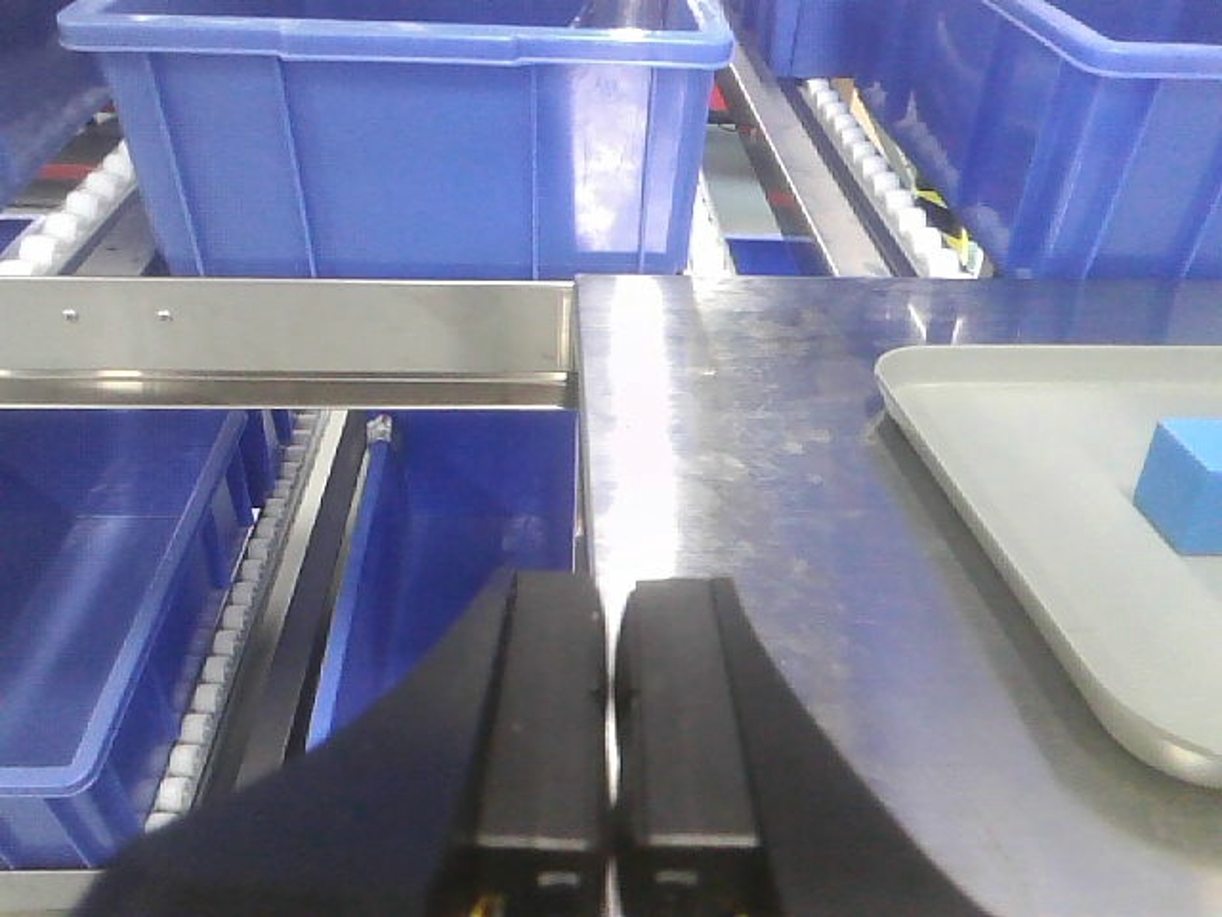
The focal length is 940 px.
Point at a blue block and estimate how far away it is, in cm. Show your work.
Pixel: (1177, 495)
Opposite edges: (1178, 419), (1178, 551)
Size in pixels = 551 - 419 = 132 px
Physical size ~ 5.0 cm
Depth = focal length * physical size / size in pixels = 940 * 5.0 / 132 = 35.6 cm
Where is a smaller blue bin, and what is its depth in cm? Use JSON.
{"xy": [125, 505], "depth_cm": 124.5}
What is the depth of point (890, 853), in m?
0.069
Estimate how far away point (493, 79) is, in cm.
51.3
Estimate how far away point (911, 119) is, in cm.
88.8
